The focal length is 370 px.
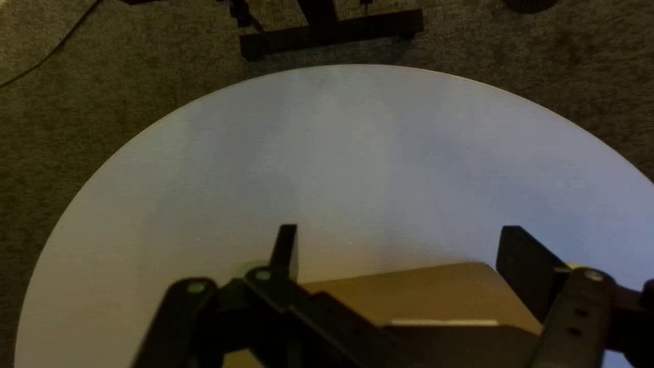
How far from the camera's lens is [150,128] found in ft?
2.179

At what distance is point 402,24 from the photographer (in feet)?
4.106

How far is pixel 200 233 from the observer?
26.67 inches

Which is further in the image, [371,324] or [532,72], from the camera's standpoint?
[532,72]

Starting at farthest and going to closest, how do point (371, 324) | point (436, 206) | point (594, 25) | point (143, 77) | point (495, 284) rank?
point (143, 77) > point (594, 25) > point (436, 206) > point (495, 284) > point (371, 324)

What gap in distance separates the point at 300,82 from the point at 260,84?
6.7cm

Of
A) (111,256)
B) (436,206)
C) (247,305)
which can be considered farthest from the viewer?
(111,256)

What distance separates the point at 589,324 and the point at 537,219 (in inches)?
22.97

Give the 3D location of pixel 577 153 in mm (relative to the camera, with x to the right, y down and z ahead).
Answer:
(383, -50, 578)

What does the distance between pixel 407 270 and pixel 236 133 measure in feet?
1.232

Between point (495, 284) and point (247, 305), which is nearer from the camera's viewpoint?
point (247, 305)

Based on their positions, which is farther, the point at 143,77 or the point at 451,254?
the point at 143,77

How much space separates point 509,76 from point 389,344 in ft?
4.542

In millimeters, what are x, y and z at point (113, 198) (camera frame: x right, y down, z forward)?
(-398, 23, 694)

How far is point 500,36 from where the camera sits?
125.0cm

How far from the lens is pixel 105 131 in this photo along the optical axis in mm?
1479

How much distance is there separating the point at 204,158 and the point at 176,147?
0.054m

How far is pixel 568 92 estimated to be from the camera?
4.077 ft

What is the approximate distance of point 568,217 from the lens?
0.595 meters

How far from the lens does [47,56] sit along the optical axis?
1.477 m

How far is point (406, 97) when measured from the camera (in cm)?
59.8

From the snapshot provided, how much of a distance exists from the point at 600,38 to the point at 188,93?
142.6 cm

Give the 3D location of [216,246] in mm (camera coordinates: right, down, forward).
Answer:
(-202, 109, 678)
